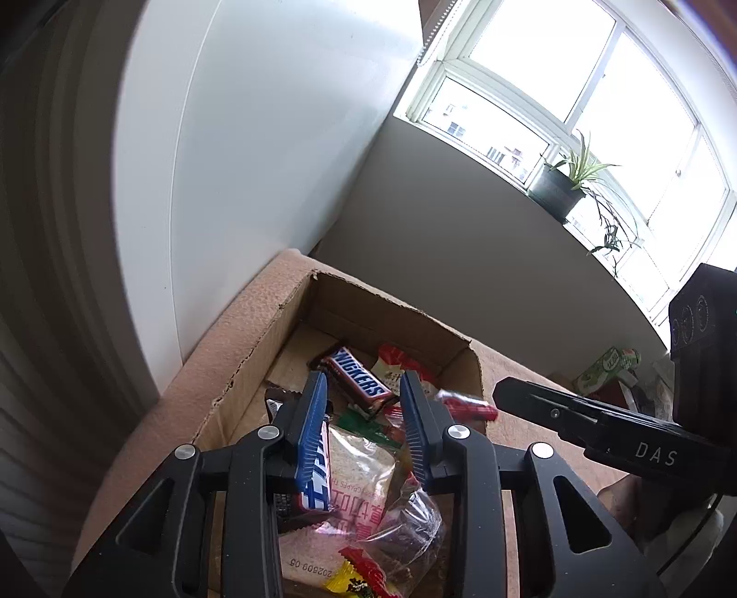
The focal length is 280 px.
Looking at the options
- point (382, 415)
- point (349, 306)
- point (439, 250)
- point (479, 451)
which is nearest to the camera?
point (479, 451)

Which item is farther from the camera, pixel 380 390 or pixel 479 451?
pixel 380 390

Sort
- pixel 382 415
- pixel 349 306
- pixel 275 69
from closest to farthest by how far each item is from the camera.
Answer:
pixel 275 69 → pixel 382 415 → pixel 349 306

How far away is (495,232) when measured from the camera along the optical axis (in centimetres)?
67.2

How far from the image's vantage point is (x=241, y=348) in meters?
0.226

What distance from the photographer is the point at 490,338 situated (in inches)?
34.42

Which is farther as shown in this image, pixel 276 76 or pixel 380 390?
pixel 380 390

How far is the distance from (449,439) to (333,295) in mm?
187

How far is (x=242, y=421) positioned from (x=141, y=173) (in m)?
0.166

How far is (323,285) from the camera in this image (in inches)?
9.53

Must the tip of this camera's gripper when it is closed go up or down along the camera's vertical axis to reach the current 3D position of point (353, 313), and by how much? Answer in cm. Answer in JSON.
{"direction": "up", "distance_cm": 2.8}

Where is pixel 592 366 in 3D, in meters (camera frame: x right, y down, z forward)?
(0.923, 0.245, 0.845)

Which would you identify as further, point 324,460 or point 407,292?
point 407,292

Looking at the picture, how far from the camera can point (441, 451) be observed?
7.2cm

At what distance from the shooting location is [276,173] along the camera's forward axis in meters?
0.218

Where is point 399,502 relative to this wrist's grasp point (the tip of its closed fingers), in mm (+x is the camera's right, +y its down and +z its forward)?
(21, 77, 2)

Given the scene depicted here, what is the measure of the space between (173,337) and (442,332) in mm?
219

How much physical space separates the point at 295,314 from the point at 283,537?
16.8 cm

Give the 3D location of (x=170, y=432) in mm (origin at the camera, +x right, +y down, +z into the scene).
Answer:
(-132, 87, 147)

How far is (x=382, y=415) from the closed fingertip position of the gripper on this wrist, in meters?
0.085

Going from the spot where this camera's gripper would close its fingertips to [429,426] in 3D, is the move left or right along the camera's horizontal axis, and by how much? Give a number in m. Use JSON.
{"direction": "right", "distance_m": 0.021}

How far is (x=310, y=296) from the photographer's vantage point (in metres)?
0.245

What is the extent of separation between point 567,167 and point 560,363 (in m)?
0.711

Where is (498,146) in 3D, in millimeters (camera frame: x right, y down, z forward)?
(682, -801, 1145)

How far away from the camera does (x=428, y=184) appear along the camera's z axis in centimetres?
64.1

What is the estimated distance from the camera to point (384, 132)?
1.927 feet

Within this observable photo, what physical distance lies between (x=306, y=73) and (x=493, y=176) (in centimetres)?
58.9
